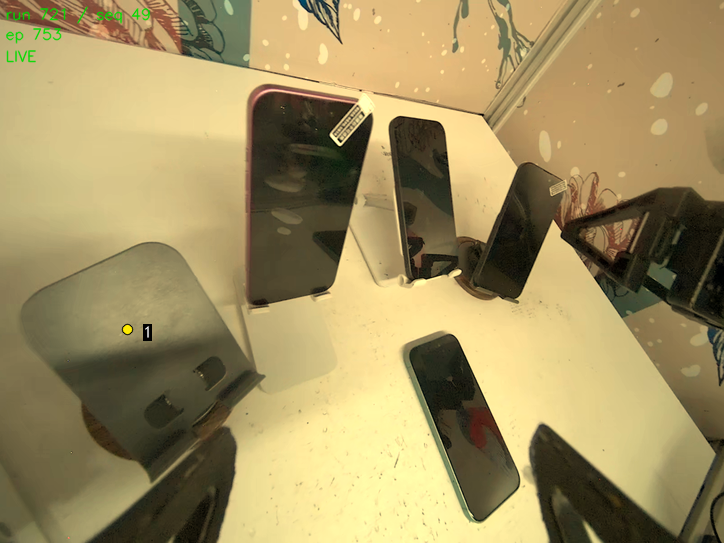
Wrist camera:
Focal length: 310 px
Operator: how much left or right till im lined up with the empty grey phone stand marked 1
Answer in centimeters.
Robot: left 12.7
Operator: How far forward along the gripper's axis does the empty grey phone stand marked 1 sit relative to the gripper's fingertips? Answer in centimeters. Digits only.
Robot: 6.5
